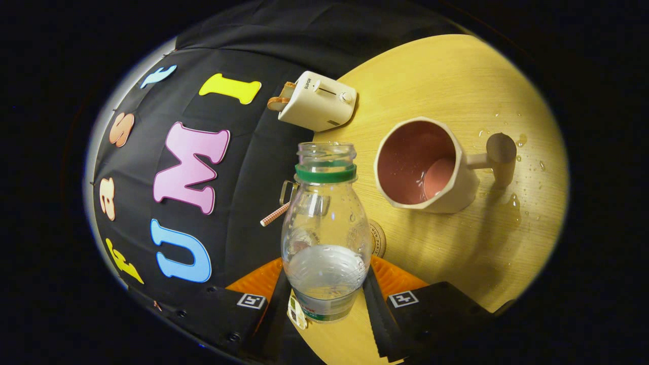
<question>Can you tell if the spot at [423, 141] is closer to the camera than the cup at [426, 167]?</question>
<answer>yep</answer>
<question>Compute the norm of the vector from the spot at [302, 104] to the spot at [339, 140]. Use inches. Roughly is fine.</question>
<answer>Roughly 6 inches.</answer>
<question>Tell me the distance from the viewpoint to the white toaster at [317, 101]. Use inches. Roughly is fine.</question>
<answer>I'd say 13 inches.</answer>
